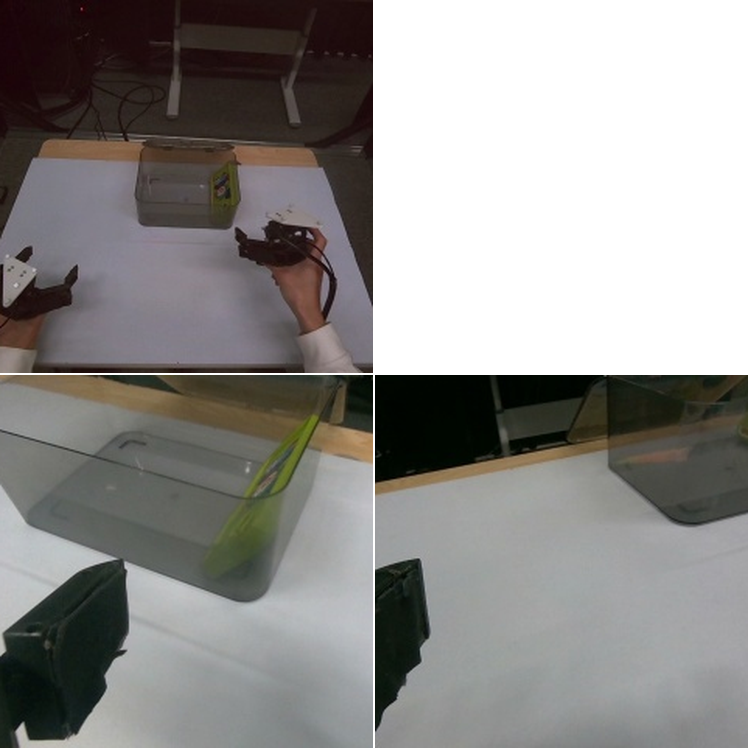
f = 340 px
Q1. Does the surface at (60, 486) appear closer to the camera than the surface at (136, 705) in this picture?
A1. no

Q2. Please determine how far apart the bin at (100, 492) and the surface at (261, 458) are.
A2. roughly 19.4 centimetres

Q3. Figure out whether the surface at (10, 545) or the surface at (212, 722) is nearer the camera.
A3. the surface at (212, 722)

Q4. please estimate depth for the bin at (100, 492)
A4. roughly 22.0 centimetres

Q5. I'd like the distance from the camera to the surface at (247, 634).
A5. roughly 22.6 centimetres

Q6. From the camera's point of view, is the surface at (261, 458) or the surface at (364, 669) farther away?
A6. the surface at (261, 458)

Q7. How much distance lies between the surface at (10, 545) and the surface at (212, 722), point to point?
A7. roughly 21.8 centimetres

